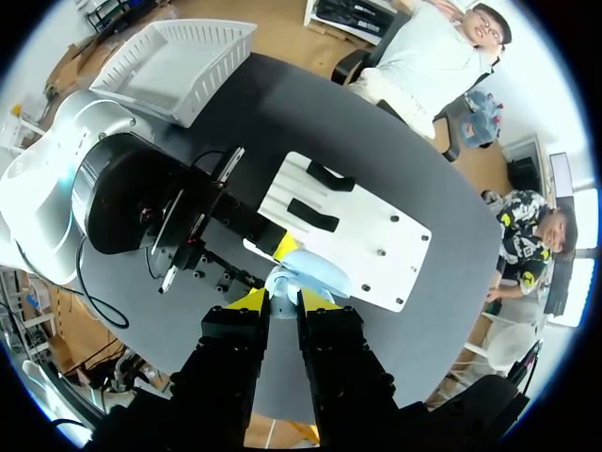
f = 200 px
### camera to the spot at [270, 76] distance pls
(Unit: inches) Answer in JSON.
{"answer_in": 12.0}

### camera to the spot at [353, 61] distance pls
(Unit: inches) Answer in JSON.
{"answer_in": 20.9}

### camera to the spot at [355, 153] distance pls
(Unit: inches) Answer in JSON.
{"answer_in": 12.1}

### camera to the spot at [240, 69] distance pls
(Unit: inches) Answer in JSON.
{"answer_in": 11.9}

